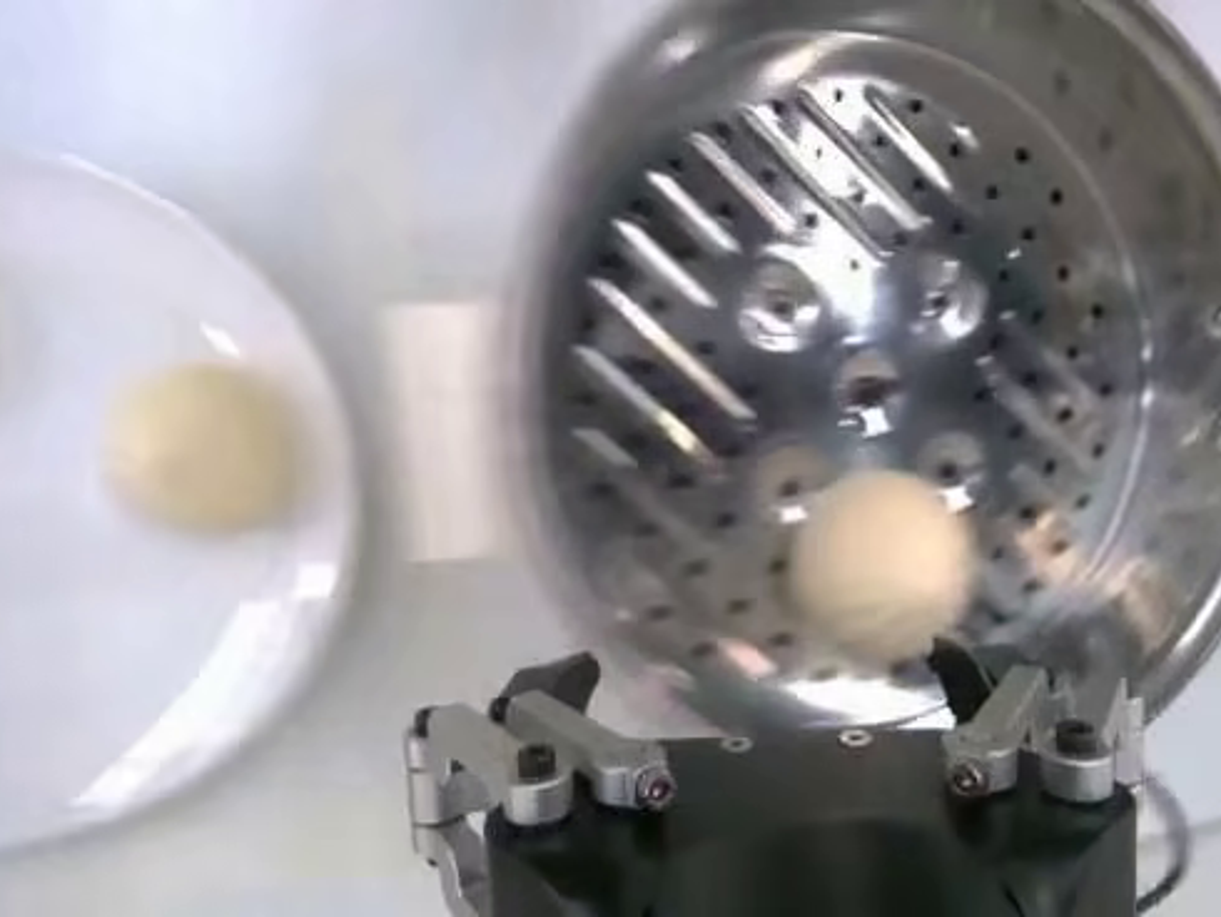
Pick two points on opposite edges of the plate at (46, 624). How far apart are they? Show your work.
Actual size ≈ 30.8 cm
Edges: (142, 190), (142, 811)
Size in the image = 811 − 190 = 621 px
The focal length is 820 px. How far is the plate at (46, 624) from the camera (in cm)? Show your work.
Depth = focal length × actual size ÷ size in the image = 820 × 30.8 ÷ 621 = 40.7 cm
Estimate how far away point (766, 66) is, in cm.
31.6
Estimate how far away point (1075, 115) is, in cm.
34.3
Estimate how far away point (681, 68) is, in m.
0.284
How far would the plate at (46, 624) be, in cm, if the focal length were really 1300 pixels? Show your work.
Depth = focal length × actual size ÷ size in the image = 1300 × 30.8 ÷ 621 = 64.5 cm
